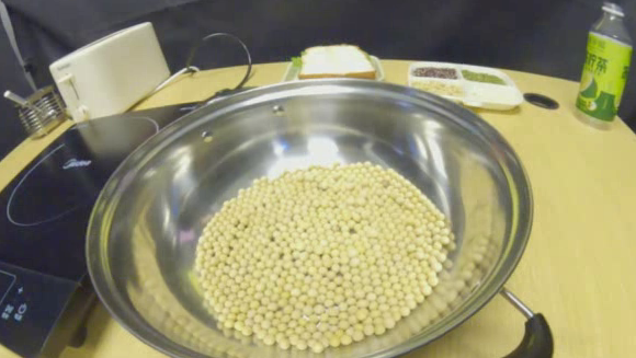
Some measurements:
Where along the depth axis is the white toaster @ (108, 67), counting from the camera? Approximately 49.5cm.
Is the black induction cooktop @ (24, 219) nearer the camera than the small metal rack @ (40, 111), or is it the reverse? Pretty sure it's the black induction cooktop.
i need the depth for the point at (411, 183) 25.3cm or so.
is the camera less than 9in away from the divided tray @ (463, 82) no
